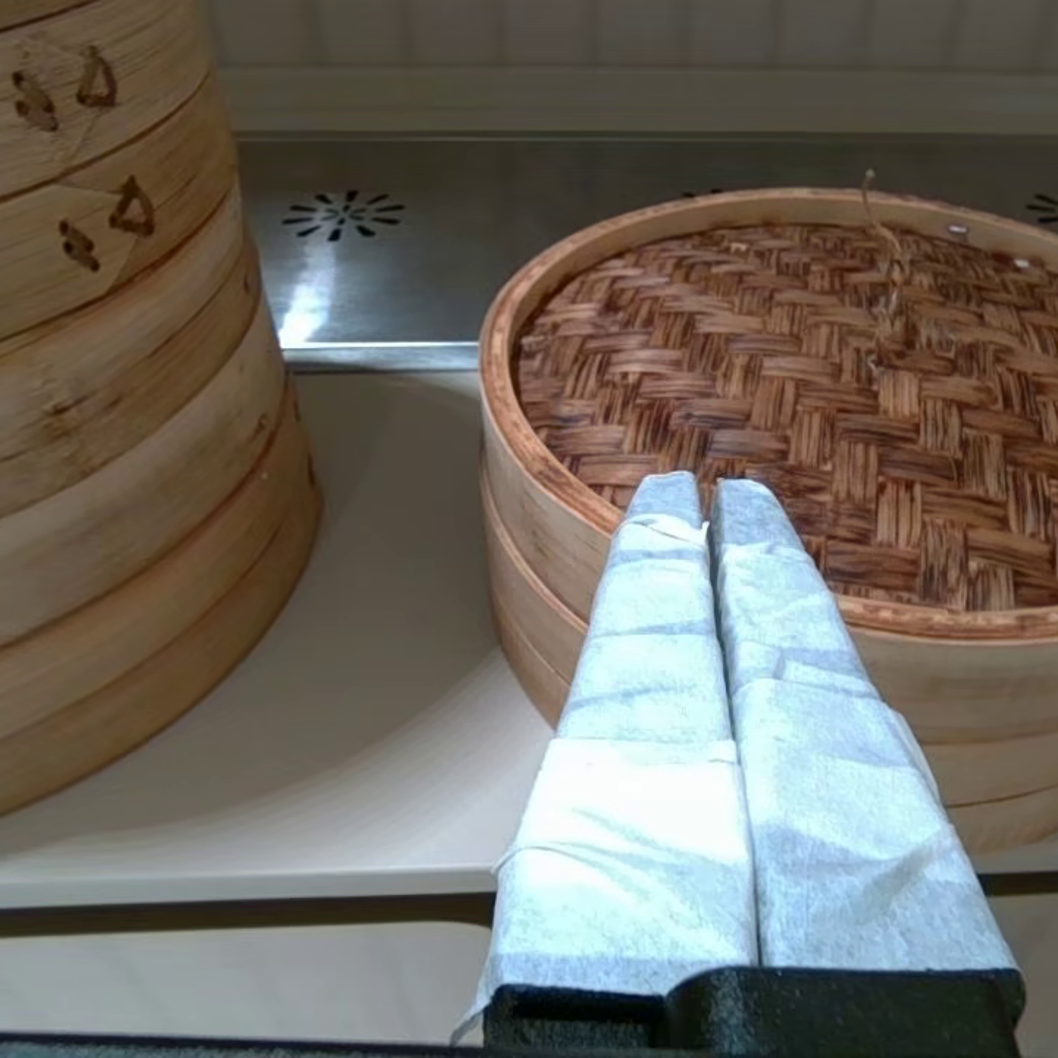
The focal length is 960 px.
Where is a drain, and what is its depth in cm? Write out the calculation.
Position in the image: (328, 215)
Endpoints: (283, 223), (405, 208)
Apparent size = √((405 - 283)² + (223 - 208)²) = 123 px
Actual size ≈ 7.6 cm
Distance from the camera = focal length × actual size / apparent size = 960 × 7.6 / 123 = 59.3 cm
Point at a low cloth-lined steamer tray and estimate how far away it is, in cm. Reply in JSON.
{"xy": [1020, 435], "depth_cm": 29.1}
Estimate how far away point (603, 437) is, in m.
0.302
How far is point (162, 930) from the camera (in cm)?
31.8
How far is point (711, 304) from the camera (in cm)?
35.2
